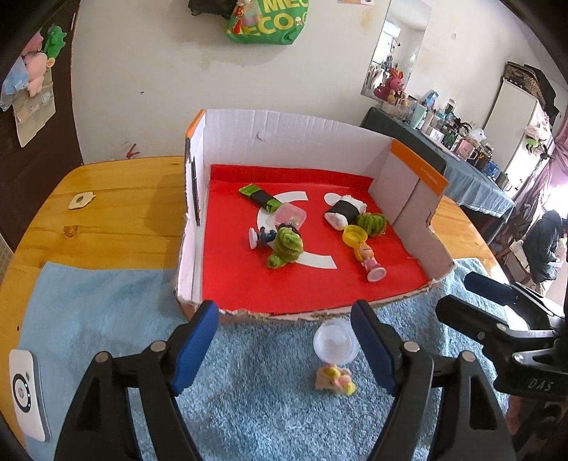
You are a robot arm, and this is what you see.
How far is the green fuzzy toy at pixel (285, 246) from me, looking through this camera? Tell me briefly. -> About 194 mm.
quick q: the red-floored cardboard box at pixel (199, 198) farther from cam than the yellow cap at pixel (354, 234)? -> nope
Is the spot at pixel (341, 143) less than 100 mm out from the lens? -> nope
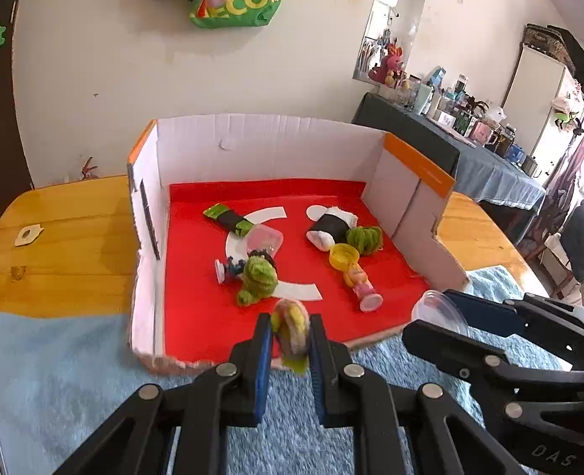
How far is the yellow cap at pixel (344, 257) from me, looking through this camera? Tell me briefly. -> About 259 mm.
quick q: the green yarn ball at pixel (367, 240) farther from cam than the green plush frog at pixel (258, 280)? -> yep
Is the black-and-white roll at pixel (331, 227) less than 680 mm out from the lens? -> yep
